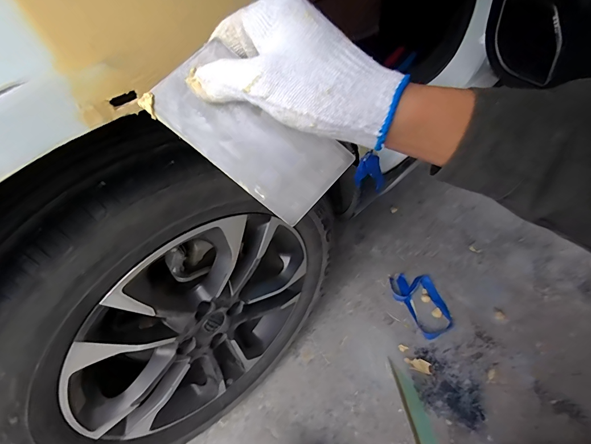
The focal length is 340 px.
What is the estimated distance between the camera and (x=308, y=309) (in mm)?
749

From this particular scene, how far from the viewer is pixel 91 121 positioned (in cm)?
24.2

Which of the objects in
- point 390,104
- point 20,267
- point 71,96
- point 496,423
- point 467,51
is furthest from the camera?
point 467,51

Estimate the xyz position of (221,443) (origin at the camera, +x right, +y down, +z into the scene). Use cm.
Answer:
(-15.9, 47.7, 72.0)

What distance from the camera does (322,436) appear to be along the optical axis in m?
0.702

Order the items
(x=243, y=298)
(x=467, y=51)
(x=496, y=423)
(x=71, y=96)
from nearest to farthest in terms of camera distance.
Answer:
1. (x=71, y=96)
2. (x=243, y=298)
3. (x=496, y=423)
4. (x=467, y=51)

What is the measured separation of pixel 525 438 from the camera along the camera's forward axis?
0.648 meters

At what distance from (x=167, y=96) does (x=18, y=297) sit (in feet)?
0.803

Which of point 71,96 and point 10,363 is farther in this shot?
point 10,363

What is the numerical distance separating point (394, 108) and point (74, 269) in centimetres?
32.5

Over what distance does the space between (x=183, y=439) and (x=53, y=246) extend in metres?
0.498

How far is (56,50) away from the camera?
0.212 meters

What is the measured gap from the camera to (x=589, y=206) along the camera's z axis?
0.671 feet

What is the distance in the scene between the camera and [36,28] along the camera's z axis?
203mm

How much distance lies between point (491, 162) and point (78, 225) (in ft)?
1.176

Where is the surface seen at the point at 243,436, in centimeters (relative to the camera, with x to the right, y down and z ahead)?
(-11.3, 47.0, 73.2)

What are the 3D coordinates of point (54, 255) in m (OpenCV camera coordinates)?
(-0.228, 0.032, 0.323)

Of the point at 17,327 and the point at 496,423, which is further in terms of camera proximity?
the point at 496,423

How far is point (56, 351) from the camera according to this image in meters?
0.367

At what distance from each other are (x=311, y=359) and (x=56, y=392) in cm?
53.6

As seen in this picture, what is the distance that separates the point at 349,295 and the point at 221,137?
0.761m

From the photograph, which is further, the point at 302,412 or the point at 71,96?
the point at 302,412

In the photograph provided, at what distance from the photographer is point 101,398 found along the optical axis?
0.484 metres
